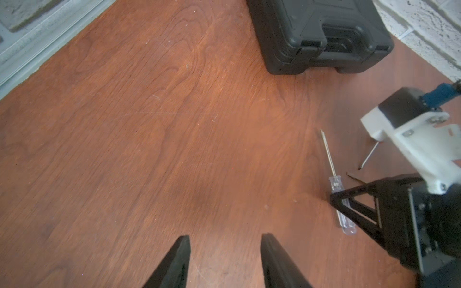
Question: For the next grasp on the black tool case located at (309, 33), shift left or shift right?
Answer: right

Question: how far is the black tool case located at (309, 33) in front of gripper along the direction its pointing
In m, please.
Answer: 0.210

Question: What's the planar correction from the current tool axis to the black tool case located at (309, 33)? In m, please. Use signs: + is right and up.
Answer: [0.117, 0.119]

